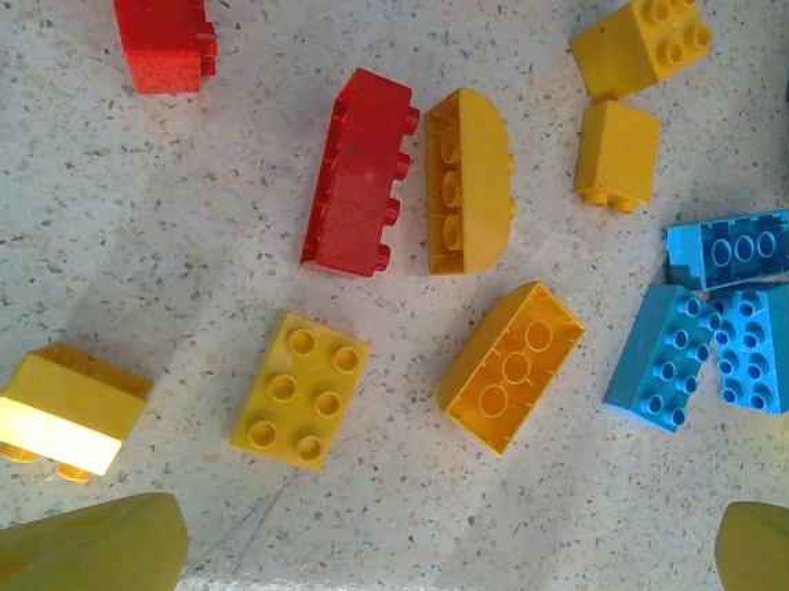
If the long red lego seen at column 373, row 117 and the light blue brick seen at column 654, row 382 swapped places, on which side of the long red lego seen at column 373, row 117 would the light blue brick seen at column 654, row 382 then be in the image, left or right?
=> Left
In the camera image, which way does the gripper travel when it goes straight from the light blue brick seen at column 654, row 382 over to the yellow square brick seen at column 290, row 420: right or left?
=> Left
If the photo is revealed on screen with an upward wipe, which of the long red lego seen at column 373, row 117 or the light blue brick seen at column 654, row 382 shows up first?
=> The light blue brick
